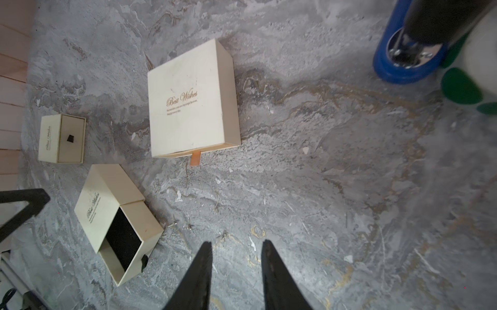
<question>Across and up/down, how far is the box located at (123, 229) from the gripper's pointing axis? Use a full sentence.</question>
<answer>It's 15.5 cm to the left and 10.2 cm down in the gripper's frame.</answer>
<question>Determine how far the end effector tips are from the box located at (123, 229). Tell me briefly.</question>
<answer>About 21.1 cm from the box located at (123, 229).</answer>
